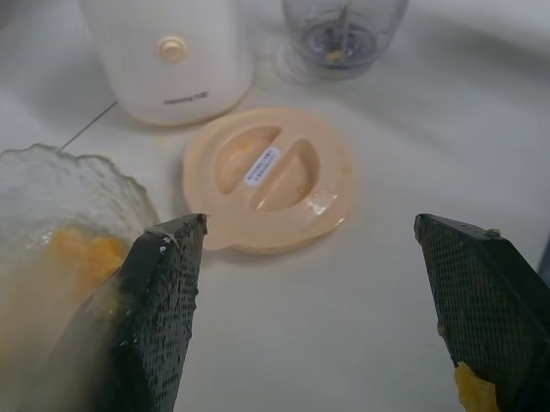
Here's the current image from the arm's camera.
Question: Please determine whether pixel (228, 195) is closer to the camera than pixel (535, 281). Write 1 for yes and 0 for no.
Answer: 0

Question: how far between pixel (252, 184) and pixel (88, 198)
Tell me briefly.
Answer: Around 11.4 cm.

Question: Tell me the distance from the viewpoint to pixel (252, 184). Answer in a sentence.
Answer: The camera is 27.3 cm from pixel (252, 184).

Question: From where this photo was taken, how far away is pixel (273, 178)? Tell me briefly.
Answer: 27.9 cm from the camera.

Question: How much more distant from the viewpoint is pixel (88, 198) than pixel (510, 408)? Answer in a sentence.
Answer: I'd say 19.9 cm.

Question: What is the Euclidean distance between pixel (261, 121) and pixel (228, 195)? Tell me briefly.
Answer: Around 7.5 cm, point to point.

